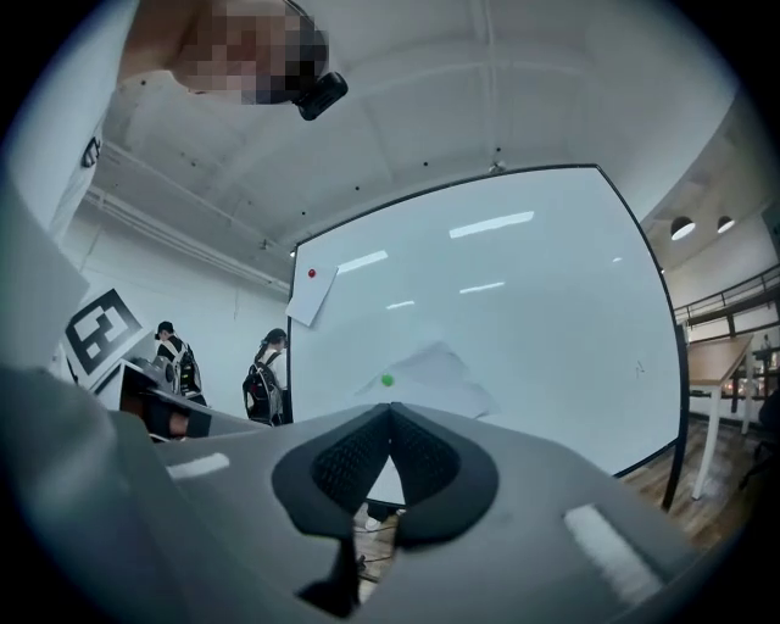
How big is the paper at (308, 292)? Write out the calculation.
Actual size ≈ 19.7 cm
Endpoints: (295, 320), (322, 265)
Size in pixels = sqrt((322 - 295)^2 + (320 - 265)^2) = 61 px
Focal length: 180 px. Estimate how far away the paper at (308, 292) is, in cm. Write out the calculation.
Depth = focal length * actual size / size in pixels = 180 * 19.7 / 61 = 58.1 cm
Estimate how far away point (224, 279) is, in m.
2.264
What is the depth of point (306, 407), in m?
0.470
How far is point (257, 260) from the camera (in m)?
2.633
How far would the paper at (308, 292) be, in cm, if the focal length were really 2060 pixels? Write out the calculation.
Depth = focal length * actual size / size in pixels = 2060 * 19.7 / 61 = 665.3 cm
